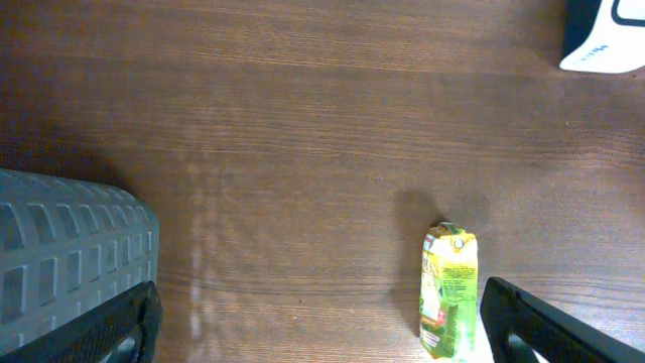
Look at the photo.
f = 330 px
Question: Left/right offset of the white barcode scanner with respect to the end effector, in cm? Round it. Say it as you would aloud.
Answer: Right thirty centimetres.

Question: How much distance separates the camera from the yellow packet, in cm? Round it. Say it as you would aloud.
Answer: Thirty-three centimetres.

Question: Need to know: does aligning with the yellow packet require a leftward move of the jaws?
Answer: No.

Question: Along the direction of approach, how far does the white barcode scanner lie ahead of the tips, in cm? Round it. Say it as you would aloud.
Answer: Thirty centimetres.

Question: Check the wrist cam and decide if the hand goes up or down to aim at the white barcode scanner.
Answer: Up.

